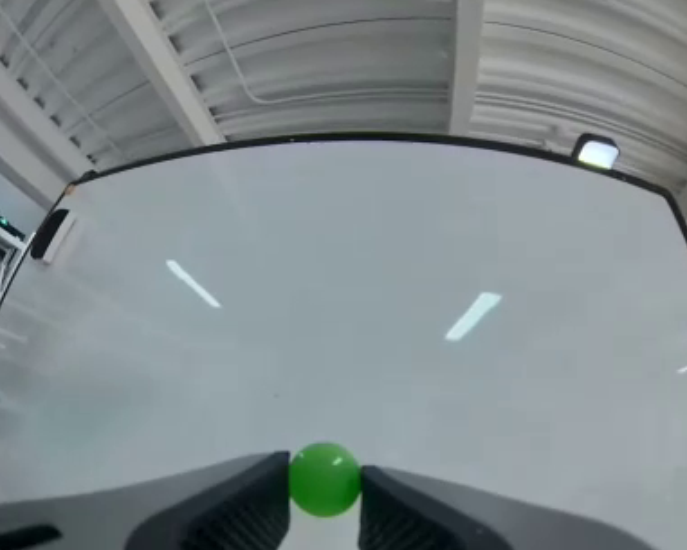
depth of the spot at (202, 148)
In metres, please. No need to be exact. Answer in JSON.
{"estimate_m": 0.42}

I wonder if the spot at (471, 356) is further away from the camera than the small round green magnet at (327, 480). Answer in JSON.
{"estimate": true}

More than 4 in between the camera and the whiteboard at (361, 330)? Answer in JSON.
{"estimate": true}

